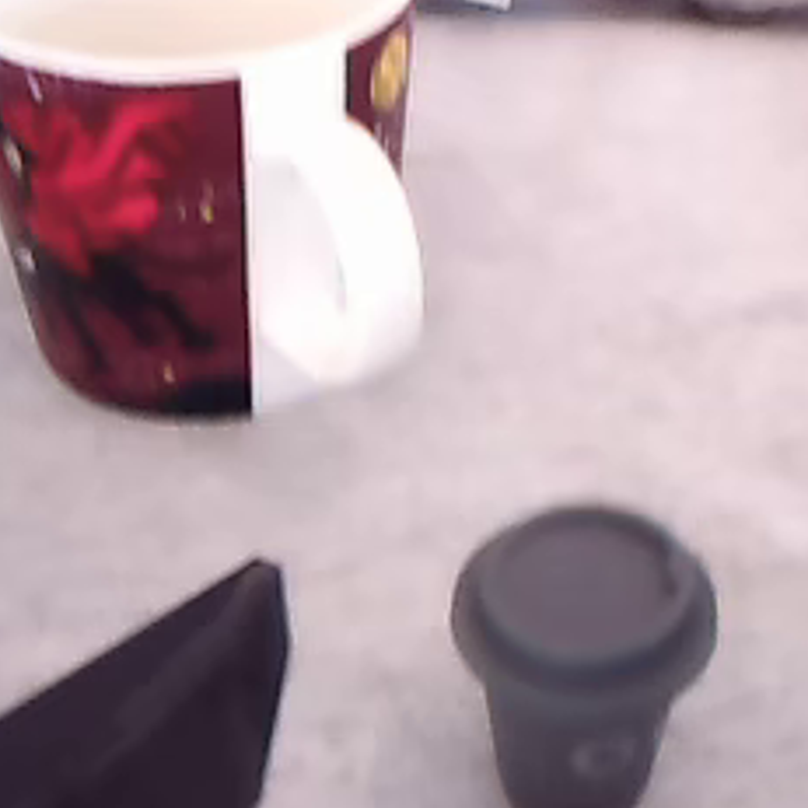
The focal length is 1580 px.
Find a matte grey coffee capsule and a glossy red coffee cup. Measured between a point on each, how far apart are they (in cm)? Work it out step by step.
Matte grey coffee capsule: pixel (582, 659), depth ≈ 21.3 cm
Glossy red coffee cup: pixel (187, 141), depth ≈ 24.5 cm
Difference across the image ≈ 9.4 cm
Depth difference = 24.5 - 21.3 = 3.2 cm
Distance = √(difference across the image² + depth difference²) = √(9.4² + 3.2²) = 9.9 cm
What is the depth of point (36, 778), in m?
0.09
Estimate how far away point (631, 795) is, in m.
0.23
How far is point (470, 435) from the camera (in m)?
0.31
